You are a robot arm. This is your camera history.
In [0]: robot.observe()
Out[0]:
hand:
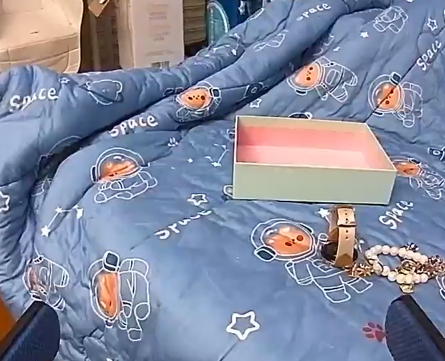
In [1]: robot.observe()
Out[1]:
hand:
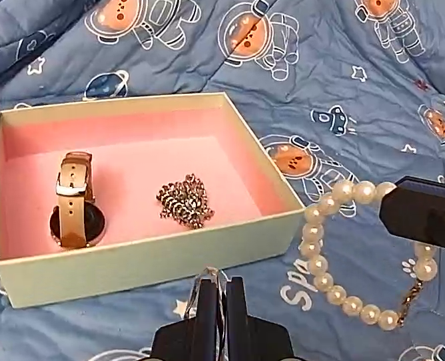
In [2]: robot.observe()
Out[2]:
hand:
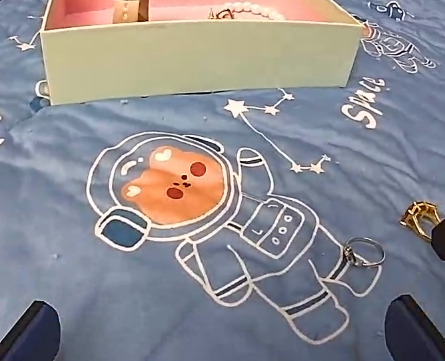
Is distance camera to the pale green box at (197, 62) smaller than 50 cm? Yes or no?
yes

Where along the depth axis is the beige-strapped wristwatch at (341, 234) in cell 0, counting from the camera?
The camera is separated from the beige-strapped wristwatch at (341, 234) in cell 0 by 37.9 cm.

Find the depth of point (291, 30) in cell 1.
The z-distance from the camera to point (291, 30) in cell 1 is 45.1 cm.

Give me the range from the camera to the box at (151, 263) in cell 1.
The box at (151, 263) in cell 1 appears at a camera distance of 24.1 cm.

